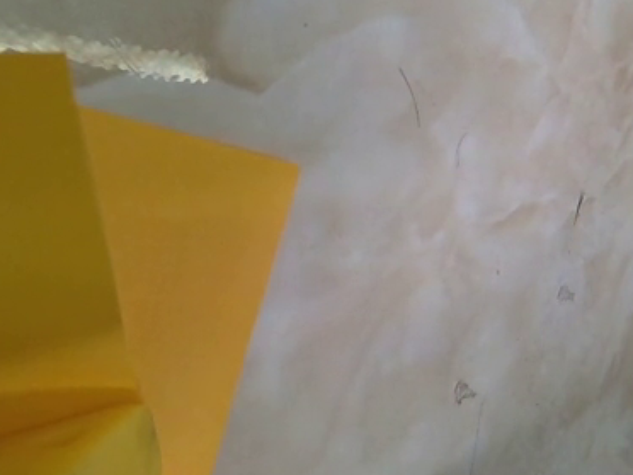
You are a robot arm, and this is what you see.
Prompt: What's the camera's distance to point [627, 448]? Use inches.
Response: 12.1

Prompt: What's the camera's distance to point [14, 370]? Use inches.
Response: 3.0

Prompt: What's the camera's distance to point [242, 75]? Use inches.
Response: 3.8

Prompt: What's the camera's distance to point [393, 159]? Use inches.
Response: 4.9

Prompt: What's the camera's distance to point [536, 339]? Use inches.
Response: 7.7

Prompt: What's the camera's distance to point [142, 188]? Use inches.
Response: 3.5

